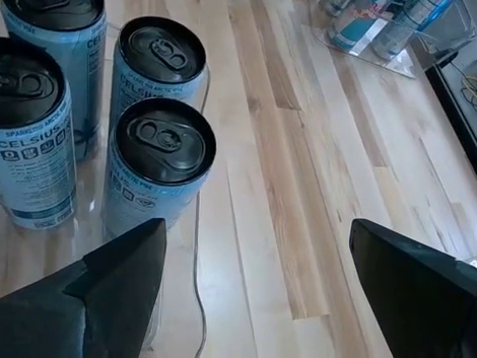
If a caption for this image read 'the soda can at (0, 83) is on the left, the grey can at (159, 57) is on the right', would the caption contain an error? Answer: no
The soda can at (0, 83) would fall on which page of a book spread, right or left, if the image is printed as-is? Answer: left
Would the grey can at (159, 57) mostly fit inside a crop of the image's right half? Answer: no
